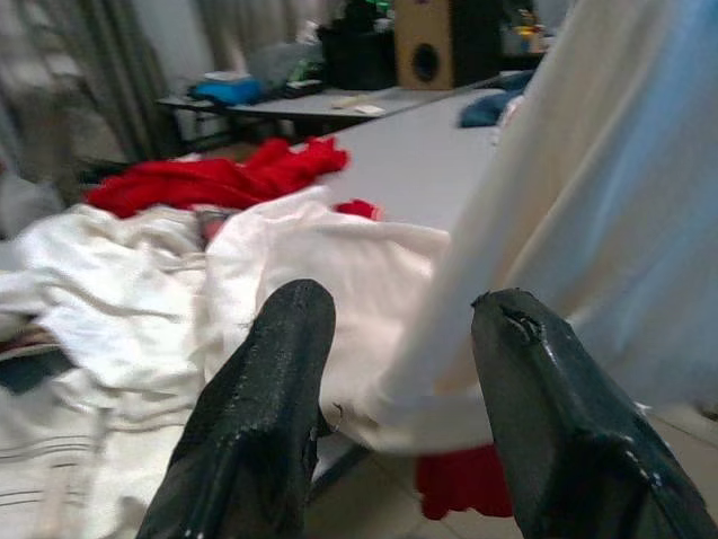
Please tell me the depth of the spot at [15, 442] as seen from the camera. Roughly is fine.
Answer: 270 millimetres
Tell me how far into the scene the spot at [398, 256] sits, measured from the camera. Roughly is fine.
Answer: 372 millimetres
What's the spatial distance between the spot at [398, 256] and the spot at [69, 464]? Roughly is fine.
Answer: 258 millimetres
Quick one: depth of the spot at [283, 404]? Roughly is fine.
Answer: 62 millimetres
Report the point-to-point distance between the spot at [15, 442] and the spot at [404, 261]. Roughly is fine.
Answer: 282 millimetres
